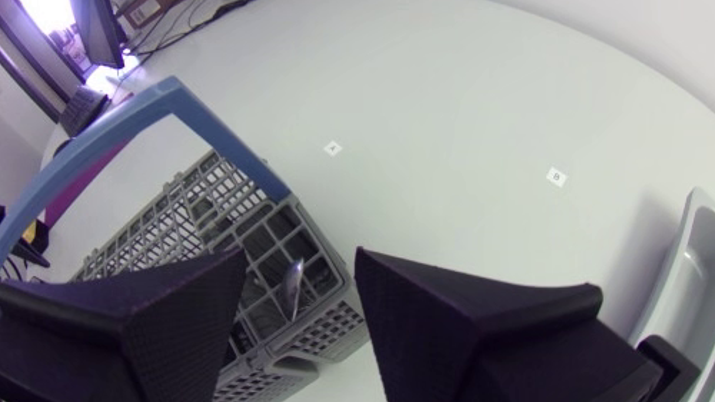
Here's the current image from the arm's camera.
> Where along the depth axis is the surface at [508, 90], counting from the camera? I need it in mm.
326 mm.
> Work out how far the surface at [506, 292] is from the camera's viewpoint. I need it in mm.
70 mm or so.
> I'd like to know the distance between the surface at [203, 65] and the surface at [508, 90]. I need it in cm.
Around 56.9 cm.
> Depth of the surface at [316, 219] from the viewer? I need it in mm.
Around 307 mm.
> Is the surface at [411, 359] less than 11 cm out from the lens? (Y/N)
Y.
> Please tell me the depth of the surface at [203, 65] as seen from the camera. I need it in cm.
I'd say 57.4 cm.
